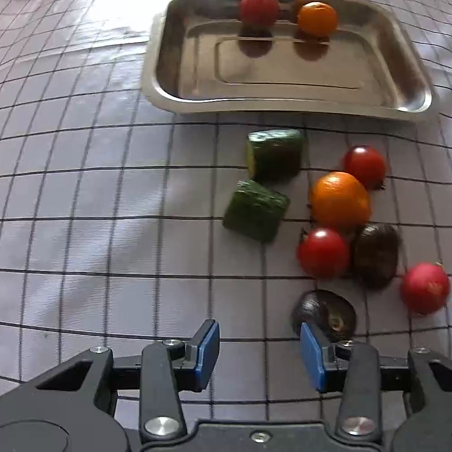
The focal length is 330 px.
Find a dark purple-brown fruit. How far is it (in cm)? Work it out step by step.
Location: (376, 253)
Edge pixels: (368, 289), (378, 222)
Span in pixels = √((378 - 368)² + (289 - 222)²) = 68 px
Real span ≈ 4.5 cm
Distance from the camera = focal length · real span / span in pixels = 330 · 4.5 / 68 = 21.8 cm
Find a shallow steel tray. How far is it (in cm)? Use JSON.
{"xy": [187, 70], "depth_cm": 26.5}
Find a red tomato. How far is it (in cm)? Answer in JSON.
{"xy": [365, 166], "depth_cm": 22.4}
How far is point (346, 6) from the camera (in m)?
0.29
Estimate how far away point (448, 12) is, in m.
0.37
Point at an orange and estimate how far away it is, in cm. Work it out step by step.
Location: (339, 200)
Edge pixels: (340, 171), (340, 232)
Span in pixels = 232 - 171 = 61 px
Real span ≈ 4.1 cm
Distance from the camera = focal length · real span / span in pixels = 330 · 4.1 / 61 = 22.2 cm
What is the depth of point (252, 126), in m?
0.26
